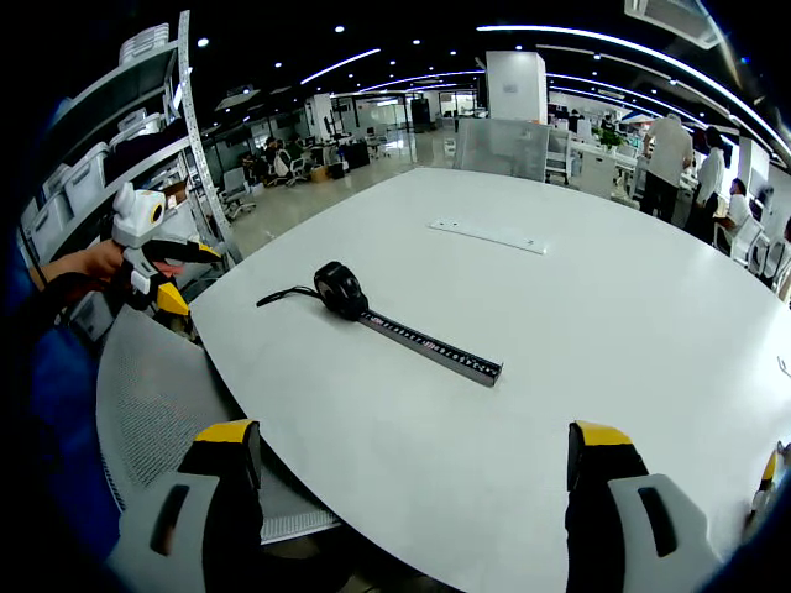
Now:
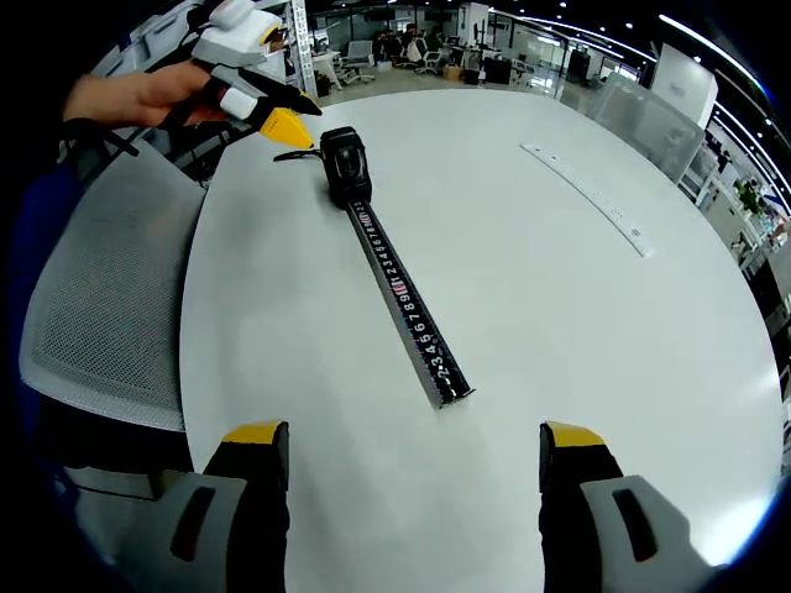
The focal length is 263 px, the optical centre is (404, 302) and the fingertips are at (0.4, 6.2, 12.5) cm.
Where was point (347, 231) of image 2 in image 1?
[368, 333]
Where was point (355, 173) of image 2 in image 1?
[357, 293]
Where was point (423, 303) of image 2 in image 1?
[447, 344]
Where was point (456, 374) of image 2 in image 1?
[488, 364]
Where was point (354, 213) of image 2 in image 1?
[365, 320]
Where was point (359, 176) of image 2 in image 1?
[358, 294]
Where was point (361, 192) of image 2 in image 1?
[362, 304]
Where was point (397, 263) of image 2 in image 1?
[417, 334]
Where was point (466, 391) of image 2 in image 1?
[499, 367]
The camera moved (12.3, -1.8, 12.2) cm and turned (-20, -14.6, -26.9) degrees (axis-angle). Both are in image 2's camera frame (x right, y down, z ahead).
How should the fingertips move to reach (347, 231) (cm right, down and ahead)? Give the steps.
In image 1: (368, 333)
Lens distortion: small
Without the rotation = (368, 333) rotated by (20, 14.6, 26.9) degrees = (445, 239)
Parallax in x = 445 - 347 = 98 px
Pixels from centre = 445 - 404 = 41 px
Depth = (focal length × move right - pixels from centre × move ahead) / parallax = (263 × 12.3 - 41 × 12.2) / 98 = (3234.9 - 500.2) / 98 = 2734.7 / 98 = 27.9 cm
Right of the camera ≈ -6.3 cm
Down from the camera ≈ -7.9 cm
Offset = (right, down, depth) - fingertips = (-6.3, -7.9, 27.9) - (0.4, 6.2, 12.5) = (-6.7, -14.1, 15.4) cm
Is that point where the fingertips would close? no
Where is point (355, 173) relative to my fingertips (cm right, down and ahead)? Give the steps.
In image 1: (357, 293)
Lens distortion: small
Without the rotation = (357, 293) rotated by (20, 14.6, 26.9) degrees = (454, 193)
Parallax in x = 454 - 355 = 99 px
Pixels from centre = 454 - 404 = 50 px
Depth = (focal length × move right - pixels from centre × move ahead) / parallax = (263 × 12.3 - 50 × 12.2) / 99 = (3234.9 - 610) / 99 = 2624.9 / 99 = 26.5 cm
Right of the camera ≈ -5.5 cm
Down from the camera ≈ -14.4 cm
Offset = (right, down, depth) - fingertips = (-5.5, -14.4, 26.5) - (0.4, 6.2, 12.5) = (-5.9, -20.6, 14.0) cm
Is that point where the fingertips would close? no
